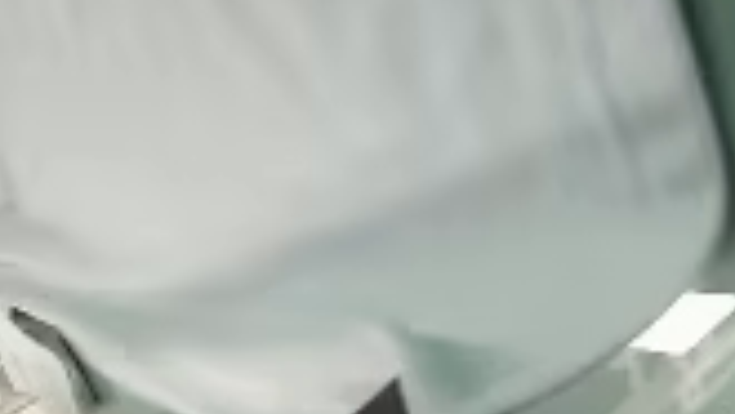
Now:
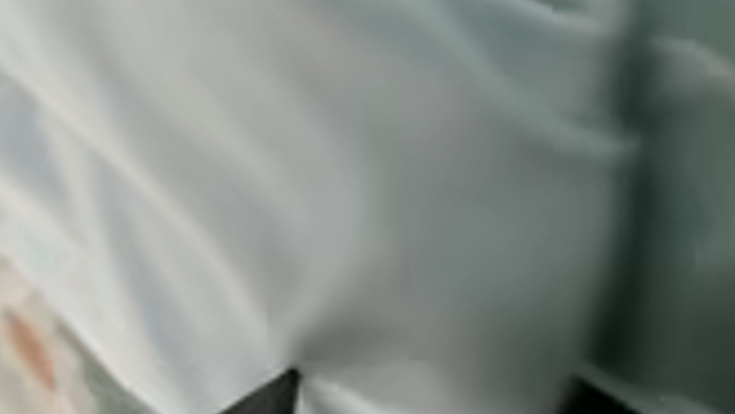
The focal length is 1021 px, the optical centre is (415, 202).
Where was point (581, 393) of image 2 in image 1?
moved
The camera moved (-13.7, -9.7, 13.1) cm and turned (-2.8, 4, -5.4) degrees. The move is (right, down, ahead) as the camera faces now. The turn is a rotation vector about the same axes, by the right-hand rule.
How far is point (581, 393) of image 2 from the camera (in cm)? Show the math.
Same point in image 1: it moved, so can't triangulate
Estimated depth ≈ 16.5 cm
